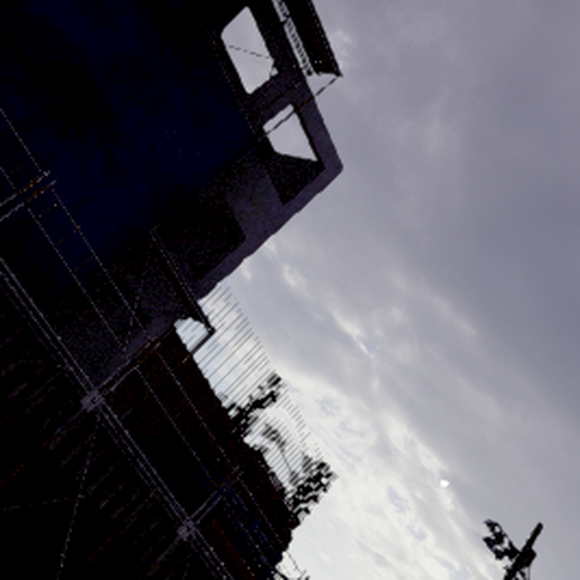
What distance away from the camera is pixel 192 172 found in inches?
752

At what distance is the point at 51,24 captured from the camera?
1535cm

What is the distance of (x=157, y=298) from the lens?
2166 cm

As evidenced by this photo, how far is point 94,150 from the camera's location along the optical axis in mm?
17044

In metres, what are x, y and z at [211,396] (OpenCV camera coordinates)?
(-2.63, 3.24, 24.17)

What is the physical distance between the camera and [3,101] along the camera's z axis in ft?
50.2

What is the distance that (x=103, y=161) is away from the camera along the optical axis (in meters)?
17.3

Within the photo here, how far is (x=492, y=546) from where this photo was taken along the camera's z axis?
32400mm

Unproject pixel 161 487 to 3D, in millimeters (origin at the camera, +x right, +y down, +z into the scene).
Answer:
(-2820, 4061, 16387)

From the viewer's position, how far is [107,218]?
17.9 meters

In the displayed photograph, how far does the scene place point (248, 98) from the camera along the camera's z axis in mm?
21650
